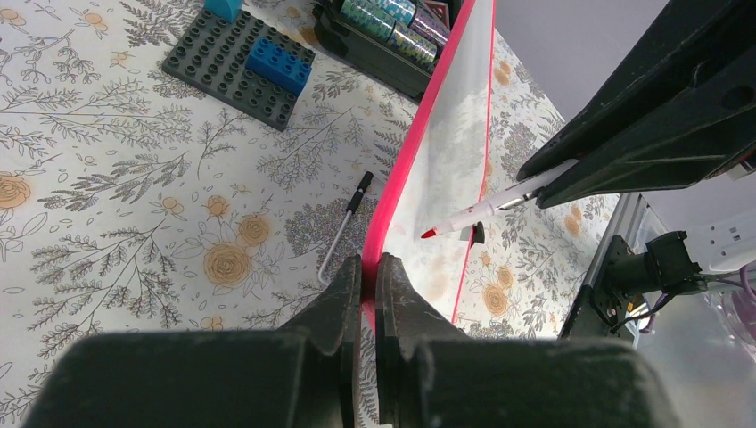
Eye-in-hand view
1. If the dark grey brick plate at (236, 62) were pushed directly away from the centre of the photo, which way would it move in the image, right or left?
Left
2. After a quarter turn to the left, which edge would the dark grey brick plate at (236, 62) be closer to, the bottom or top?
Bottom
